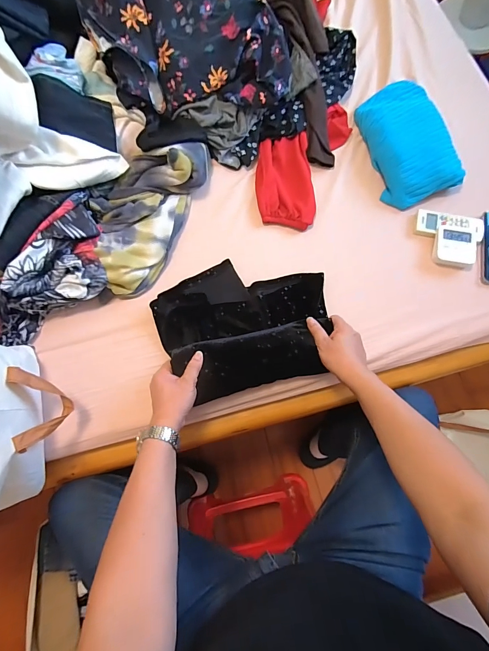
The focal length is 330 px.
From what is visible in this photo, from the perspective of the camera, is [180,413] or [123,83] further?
[123,83]

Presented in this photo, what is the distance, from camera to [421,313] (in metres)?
0.669

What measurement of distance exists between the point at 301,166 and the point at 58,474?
0.791m

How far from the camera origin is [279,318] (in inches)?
24.93

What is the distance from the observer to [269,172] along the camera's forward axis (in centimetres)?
72.2

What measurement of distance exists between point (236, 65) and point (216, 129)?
0.118 metres

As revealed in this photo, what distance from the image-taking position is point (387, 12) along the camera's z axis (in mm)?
833

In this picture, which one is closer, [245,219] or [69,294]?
[69,294]

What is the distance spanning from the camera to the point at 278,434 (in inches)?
42.80

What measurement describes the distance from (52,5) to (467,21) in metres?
1.374

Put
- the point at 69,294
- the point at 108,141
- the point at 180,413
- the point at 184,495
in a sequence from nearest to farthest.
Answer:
the point at 180,413 → the point at 69,294 → the point at 108,141 → the point at 184,495

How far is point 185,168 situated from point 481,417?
1.090 meters

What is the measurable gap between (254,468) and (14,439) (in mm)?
736

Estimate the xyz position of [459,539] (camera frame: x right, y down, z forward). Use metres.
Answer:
(0.227, 0.226, 0.338)

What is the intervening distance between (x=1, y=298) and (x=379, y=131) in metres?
0.828

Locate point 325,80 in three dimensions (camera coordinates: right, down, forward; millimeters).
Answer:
(185, -557, 752)

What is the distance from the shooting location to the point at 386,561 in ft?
1.631

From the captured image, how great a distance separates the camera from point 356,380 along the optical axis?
508mm

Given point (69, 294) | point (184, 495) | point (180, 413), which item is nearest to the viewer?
point (180, 413)

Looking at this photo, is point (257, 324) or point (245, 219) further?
point (245, 219)

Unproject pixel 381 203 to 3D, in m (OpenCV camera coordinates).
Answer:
(0.295, -0.261, 0.704)

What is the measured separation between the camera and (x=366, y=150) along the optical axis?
74.5 centimetres

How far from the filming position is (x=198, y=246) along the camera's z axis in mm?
688
